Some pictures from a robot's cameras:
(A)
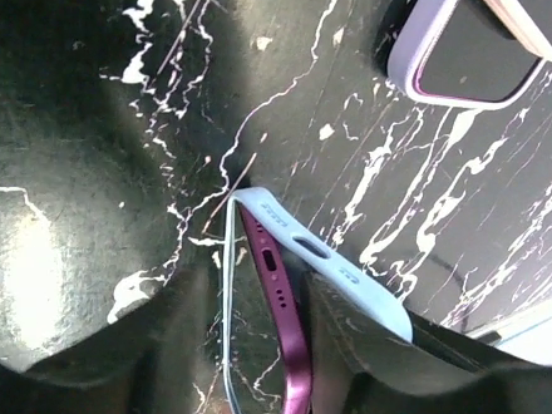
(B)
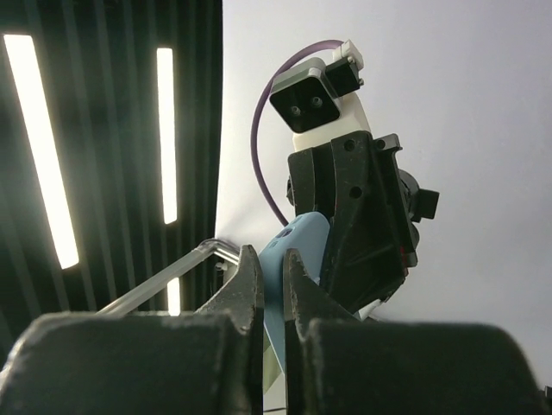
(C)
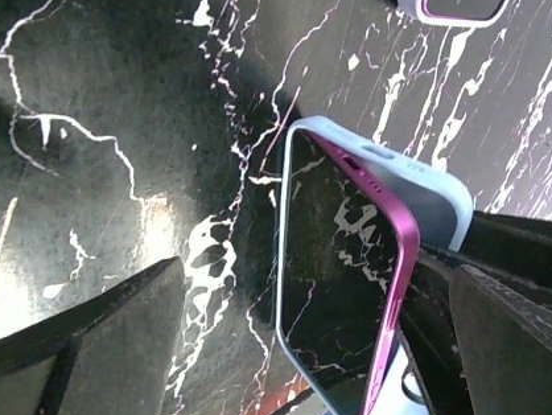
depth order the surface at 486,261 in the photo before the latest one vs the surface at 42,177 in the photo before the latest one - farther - the surface at 42,177 in the photo before the latest one
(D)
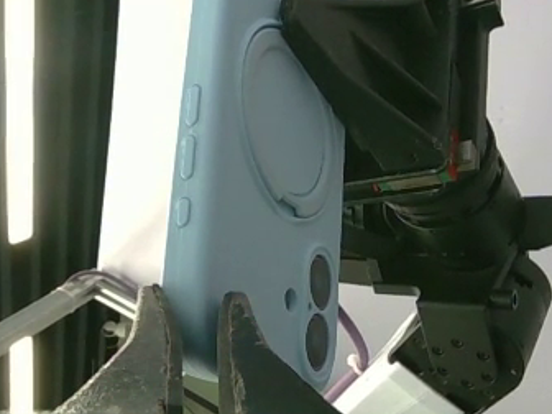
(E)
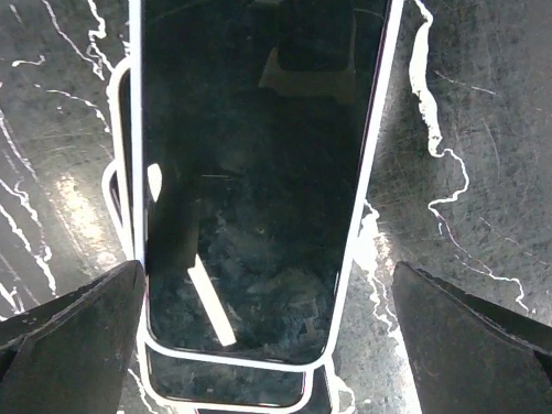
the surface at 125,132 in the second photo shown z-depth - 1.975m
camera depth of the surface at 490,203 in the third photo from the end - 0.436m
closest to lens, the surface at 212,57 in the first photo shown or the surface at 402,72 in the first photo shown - the surface at 212,57 in the first photo shown
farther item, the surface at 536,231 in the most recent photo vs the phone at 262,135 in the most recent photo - the surface at 536,231 in the most recent photo
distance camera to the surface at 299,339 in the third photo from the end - 0.253m
